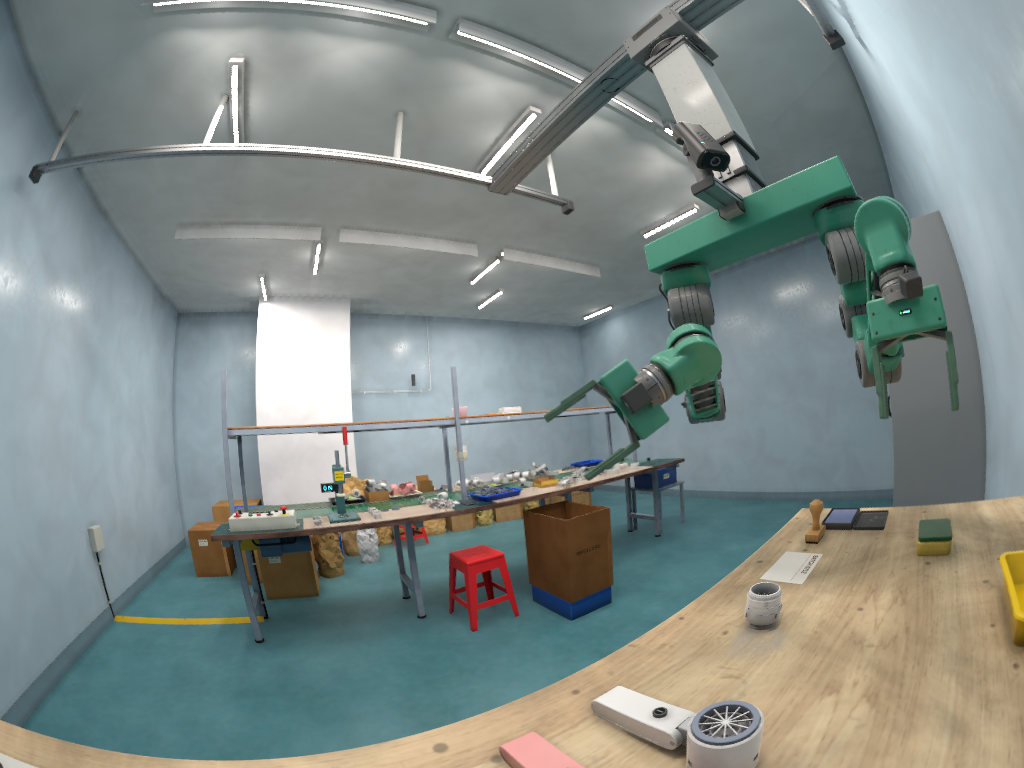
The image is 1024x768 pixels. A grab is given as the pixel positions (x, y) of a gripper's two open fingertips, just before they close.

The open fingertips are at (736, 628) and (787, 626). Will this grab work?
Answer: No

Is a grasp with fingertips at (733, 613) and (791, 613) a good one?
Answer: Yes

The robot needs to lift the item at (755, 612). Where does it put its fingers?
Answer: [[739, 615], [786, 614]]

